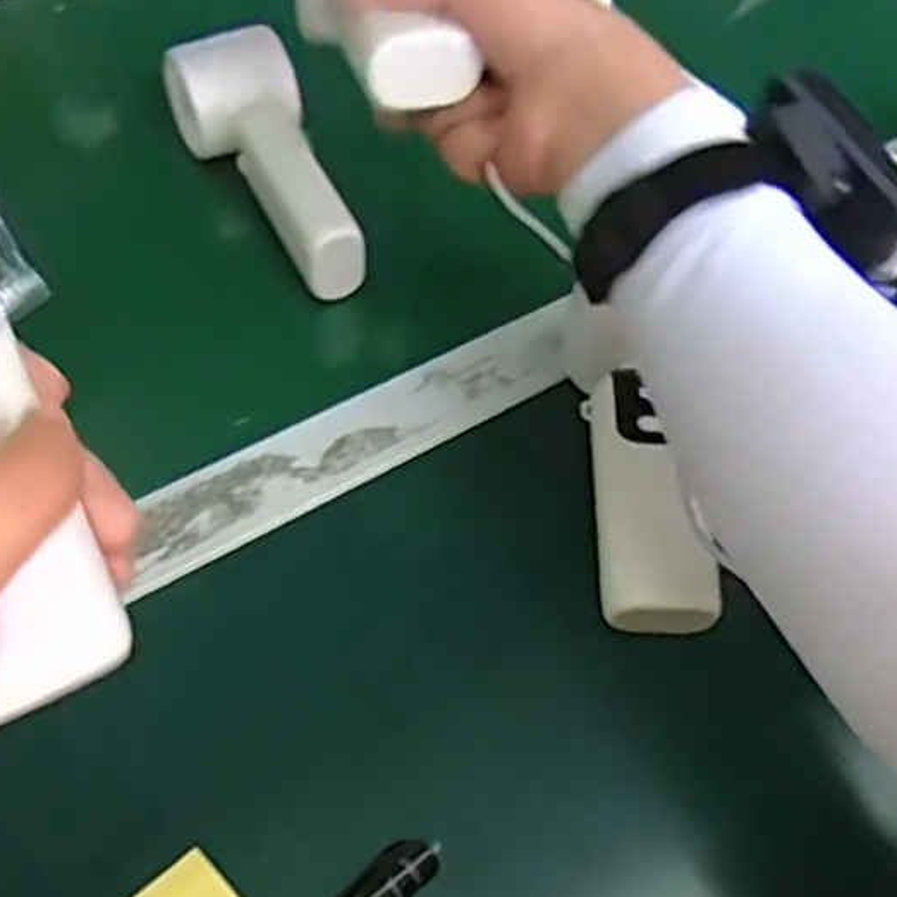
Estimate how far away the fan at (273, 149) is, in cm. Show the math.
Edges: (210, 36), (320, 301)
Actual size ≈ 13.8 cm
Size in pixels = √((320 - 210)² + (301 - 36)²) = 287 px
Focal length ≈ 1040 px
Distance = focal length × actual size / size in pixels = 1040 × 13.8 / 287 = 50.0 cm
